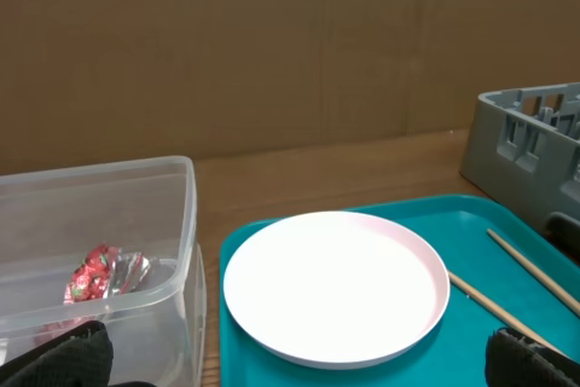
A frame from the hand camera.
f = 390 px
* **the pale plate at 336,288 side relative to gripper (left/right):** right
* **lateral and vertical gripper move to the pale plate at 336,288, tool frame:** right by 31 mm, then down by 141 mm
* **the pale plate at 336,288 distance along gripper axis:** 201 mm
